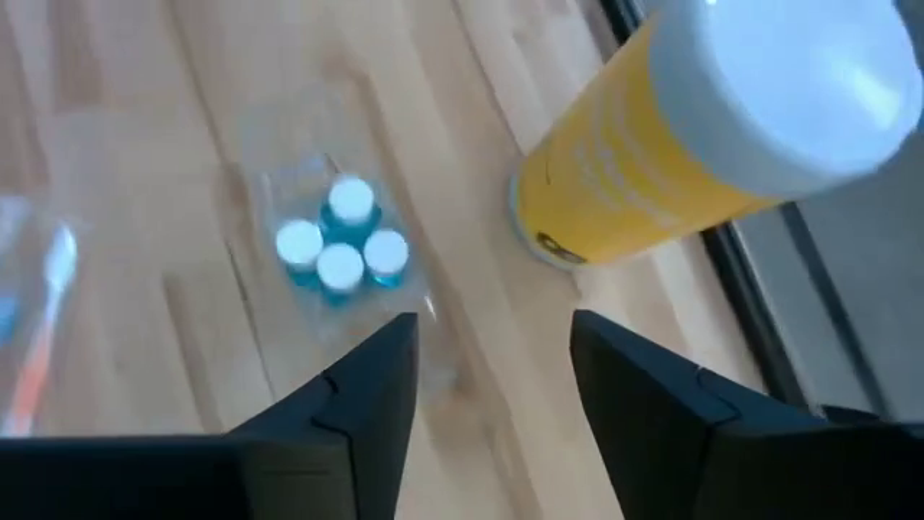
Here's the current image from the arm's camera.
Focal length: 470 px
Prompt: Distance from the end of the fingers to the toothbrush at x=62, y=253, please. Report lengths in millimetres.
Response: 312

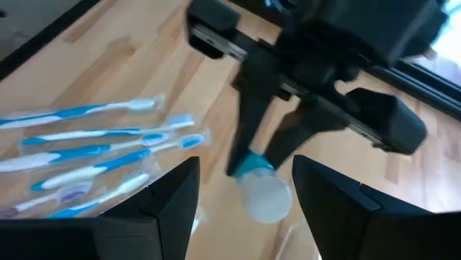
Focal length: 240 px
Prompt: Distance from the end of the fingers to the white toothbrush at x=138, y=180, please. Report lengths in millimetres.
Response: 191

